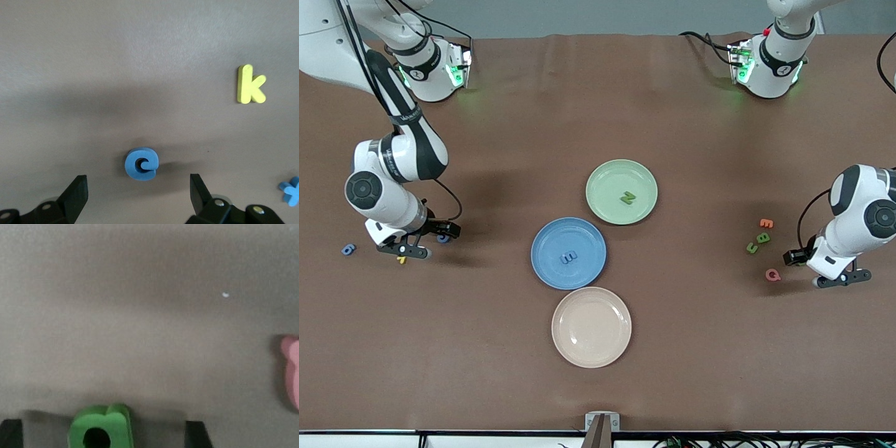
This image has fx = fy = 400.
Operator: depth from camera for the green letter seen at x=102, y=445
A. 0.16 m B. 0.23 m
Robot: A. 0.16 m
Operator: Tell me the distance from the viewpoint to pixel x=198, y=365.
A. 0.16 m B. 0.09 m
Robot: A. 0.16 m
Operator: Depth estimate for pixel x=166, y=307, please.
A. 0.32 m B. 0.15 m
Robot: B. 0.15 m
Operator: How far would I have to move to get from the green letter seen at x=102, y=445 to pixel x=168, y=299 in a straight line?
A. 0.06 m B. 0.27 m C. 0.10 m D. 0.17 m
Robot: A. 0.06 m
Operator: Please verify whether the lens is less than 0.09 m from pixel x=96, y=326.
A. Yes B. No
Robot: B. No
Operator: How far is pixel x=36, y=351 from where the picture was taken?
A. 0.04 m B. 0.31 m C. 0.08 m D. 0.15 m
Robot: D. 0.15 m
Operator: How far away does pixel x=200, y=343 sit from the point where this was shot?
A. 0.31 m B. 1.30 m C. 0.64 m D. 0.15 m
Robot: D. 0.15 m
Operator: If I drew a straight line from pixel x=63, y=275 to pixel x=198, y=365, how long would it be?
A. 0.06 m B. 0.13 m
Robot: A. 0.06 m
